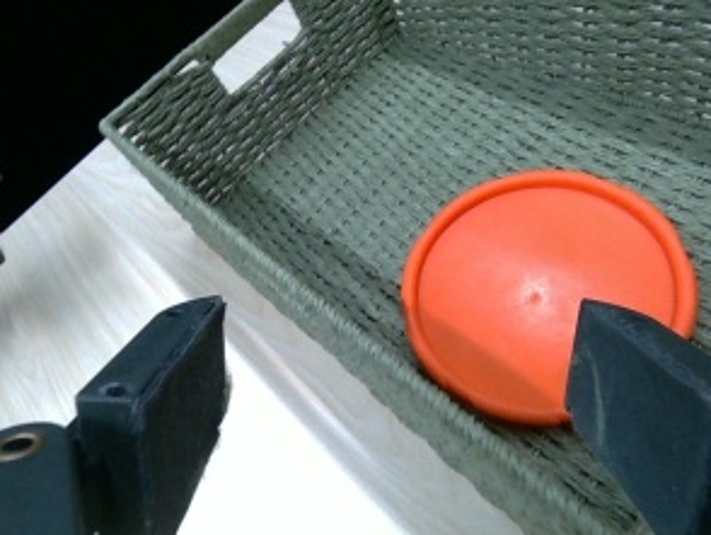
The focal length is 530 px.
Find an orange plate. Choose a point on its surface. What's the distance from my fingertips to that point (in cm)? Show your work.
Where the fingertips would meet: at (386, 321), depth ≈ 11.2 cm
Orange plate: at (550, 238), depth ≈ 29.3 cm
Ahead = object depth - fingertip depth = 29.3 - 11.2 = 18.1 cm
Right of the fingertips ≈ 10.6 cm
Down from the fingertips ≈ -3.5 cm
Total distance = sqrt(ahead^2 + right^2 + down^2) = sqrt(18.1^2 + 10.6^2 + (-3.5)^2) = 21.3 cm
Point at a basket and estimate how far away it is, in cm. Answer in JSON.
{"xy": [422, 98], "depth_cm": 42.2}
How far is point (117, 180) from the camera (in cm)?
53.9
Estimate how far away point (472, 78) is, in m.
0.41
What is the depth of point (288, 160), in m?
0.44
